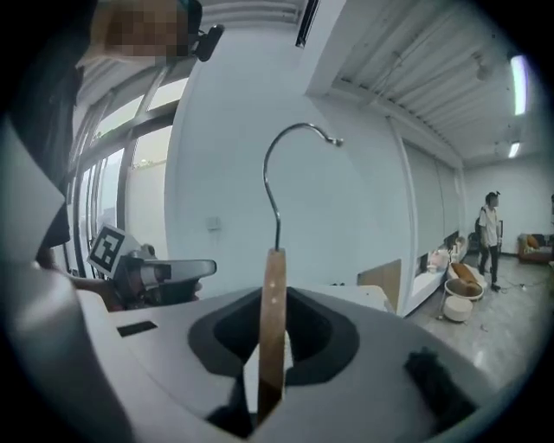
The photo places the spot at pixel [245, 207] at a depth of 34.0 in.
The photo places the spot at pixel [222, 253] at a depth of 32.8 in.
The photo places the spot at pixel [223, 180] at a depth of 33.3 in.
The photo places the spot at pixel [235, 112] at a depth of 33.8 in.
